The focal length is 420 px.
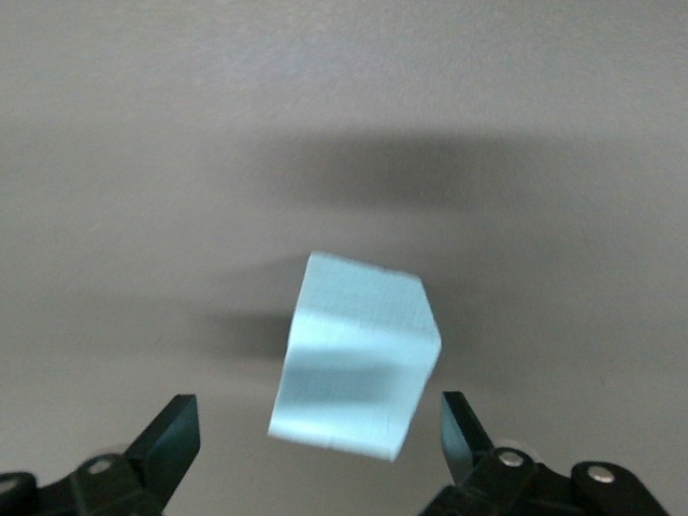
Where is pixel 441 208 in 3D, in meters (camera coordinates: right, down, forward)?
(0.044, -0.026, 0.197)

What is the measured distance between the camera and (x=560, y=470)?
0.861ft

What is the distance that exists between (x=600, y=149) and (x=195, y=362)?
0.231 meters

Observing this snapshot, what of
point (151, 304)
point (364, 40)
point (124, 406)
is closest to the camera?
point (364, 40)

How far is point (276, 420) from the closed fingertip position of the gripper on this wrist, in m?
0.019

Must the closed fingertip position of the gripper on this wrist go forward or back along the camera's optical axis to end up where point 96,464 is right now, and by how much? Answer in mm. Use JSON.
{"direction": "back", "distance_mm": 59}

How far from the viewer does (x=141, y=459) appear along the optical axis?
0.114m

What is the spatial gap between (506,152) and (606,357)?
0.133 m

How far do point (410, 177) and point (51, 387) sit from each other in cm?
23.5

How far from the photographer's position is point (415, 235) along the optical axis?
203mm

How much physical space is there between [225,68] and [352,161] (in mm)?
66

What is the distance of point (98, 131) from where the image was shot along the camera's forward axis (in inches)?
7.27

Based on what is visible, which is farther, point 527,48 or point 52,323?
point 52,323

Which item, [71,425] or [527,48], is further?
[71,425]

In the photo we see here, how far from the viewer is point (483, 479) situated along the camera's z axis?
9.7cm

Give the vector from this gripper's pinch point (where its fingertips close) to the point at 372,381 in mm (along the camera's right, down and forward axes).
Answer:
(20, -17, -4)

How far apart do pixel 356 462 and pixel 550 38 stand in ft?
0.819

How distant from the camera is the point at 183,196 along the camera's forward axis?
0.196 metres

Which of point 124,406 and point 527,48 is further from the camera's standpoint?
point 124,406

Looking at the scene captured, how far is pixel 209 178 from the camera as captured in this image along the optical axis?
19.2 cm

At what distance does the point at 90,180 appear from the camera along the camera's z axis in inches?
7.60

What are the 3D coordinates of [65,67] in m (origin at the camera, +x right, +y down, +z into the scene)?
(-0.119, -0.083, 0.175)

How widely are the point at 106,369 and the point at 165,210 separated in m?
0.105

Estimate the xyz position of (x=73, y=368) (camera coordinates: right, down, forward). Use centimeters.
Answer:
(-15.6, 6.0, 23.5)

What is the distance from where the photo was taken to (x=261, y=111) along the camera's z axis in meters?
0.181

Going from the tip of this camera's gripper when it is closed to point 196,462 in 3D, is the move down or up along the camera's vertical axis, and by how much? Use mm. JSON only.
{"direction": "down", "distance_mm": 65}

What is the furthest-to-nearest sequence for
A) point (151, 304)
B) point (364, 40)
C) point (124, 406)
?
point (124, 406)
point (151, 304)
point (364, 40)
